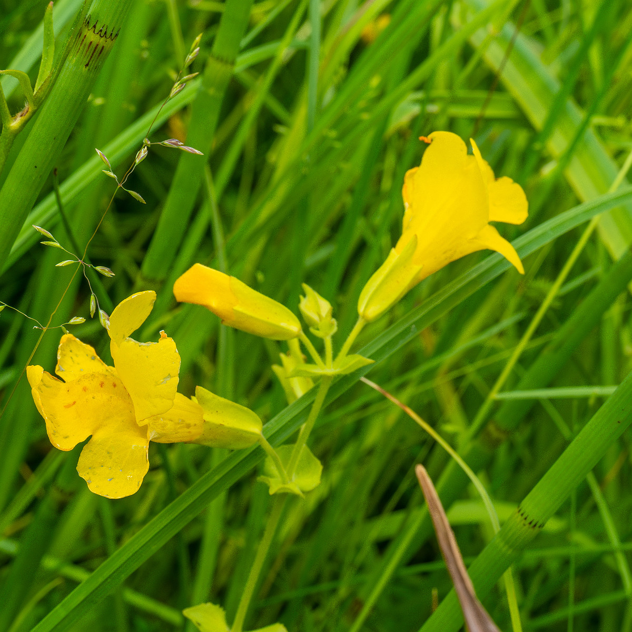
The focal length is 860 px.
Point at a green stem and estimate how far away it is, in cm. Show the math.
Pixel: (308, 424)
Opposite edges: (289, 479), (328, 376)
Apparent size = sqrt((328 - 289)^2 + (479 - 376)^2) = 110 px
Real size ≈ 1.9 cm
Depth = focal length * real size / apparent size = 860 * 1.9 / 110 = 14.9 cm
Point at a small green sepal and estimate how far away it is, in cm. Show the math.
Pixel: (389, 282)
Opposite edges: (362, 318), (416, 236)
Apparent size = sqrt((416 - 362)^2 + (318 - 236)^2) = 98 px
Real size ≈ 1.8 cm
Depth = focal length * real size / apparent size = 860 * 1.8 / 98 = 15.8 cm
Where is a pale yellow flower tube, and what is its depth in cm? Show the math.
Pixel: (236, 303)
Opposite edges: (179, 277), (299, 333)
Apparent size = sqrt((299 - 179)^2 + (333 - 277)^2) = 132 px
Real size ≈ 2.3 cm
Depth = focal length * real size / apparent size = 860 * 2.3 / 132 = 15.0 cm
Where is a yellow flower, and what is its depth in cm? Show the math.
Pixel: (116, 401)
Opposite edges: (102, 494), (132, 295)
Apparent size = sqrt((132 - 102)^2 + (494 - 295)^2) = 201 px
Real size ≈ 3.2 cm
Depth = focal length * real size / apparent size = 860 * 3.2 / 201 = 13.7 cm
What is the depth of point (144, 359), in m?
0.129
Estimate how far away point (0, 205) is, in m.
0.139
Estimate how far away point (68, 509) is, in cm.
20.0
